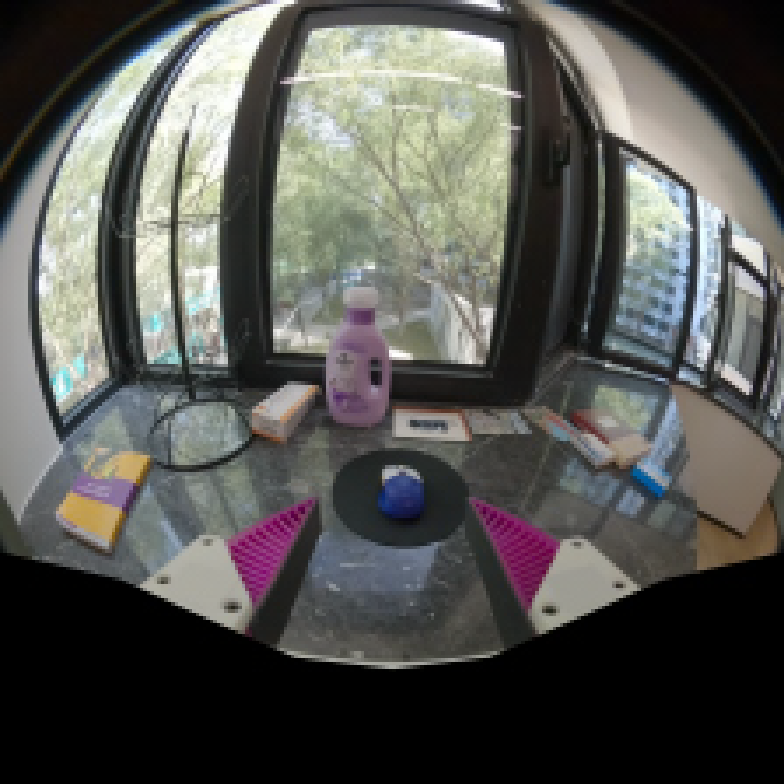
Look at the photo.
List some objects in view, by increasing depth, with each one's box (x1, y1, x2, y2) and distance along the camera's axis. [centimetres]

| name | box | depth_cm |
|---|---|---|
| blue computer mouse | [378, 466, 424, 518] | 40.1 |
| black round mouse pad | [332, 452, 469, 546] | 48.0 |
| white and orange box | [252, 382, 318, 444] | 54.1 |
| purple detergent bottle | [326, 287, 392, 427] | 54.3 |
| black wire stand | [136, 108, 252, 472] | 61.8 |
| white card | [392, 406, 472, 441] | 65.0 |

